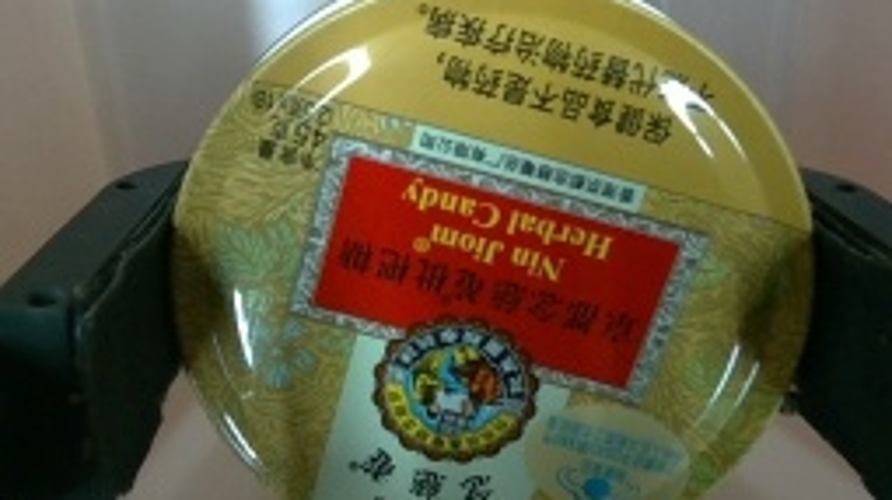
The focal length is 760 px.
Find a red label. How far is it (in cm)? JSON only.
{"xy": [446, 250], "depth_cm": 7.0}
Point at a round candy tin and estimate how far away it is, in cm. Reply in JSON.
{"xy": [494, 277], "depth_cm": 7.0}
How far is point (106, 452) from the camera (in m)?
0.063
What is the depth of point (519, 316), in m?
0.071
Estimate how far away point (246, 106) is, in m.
0.070
